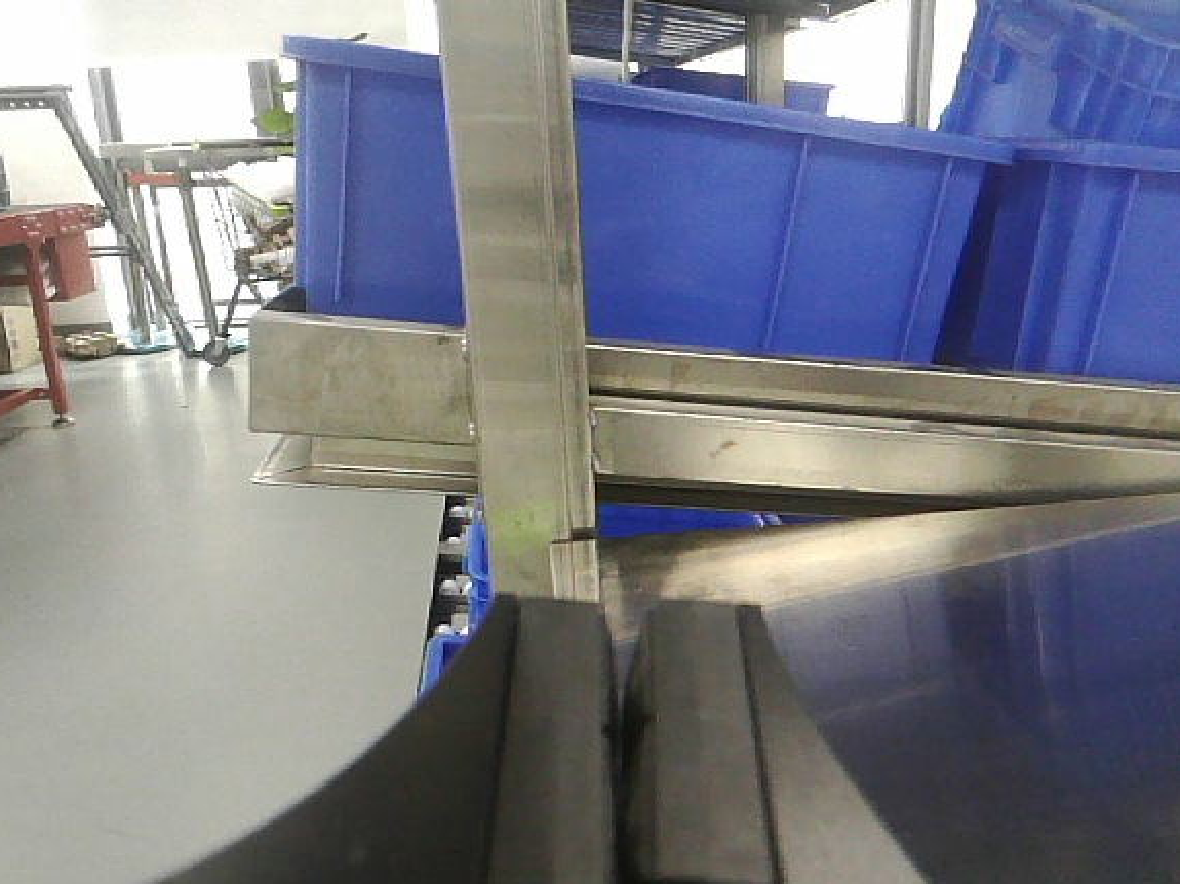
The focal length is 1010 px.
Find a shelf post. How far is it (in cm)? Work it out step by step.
Pixel: (518, 288)
Opposite edges: (465, 303), (584, 296)
Apparent size = sqrt((584 - 465)**2 + (303 - 296)**2) = 119 px
Real size ~ 6.1 cm
Distance = focal length * real size / apparent size = 1010 * 6.1 / 119 = 51.8 cm
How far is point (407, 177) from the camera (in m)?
0.618
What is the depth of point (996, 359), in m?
0.703
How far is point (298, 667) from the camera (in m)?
1.828
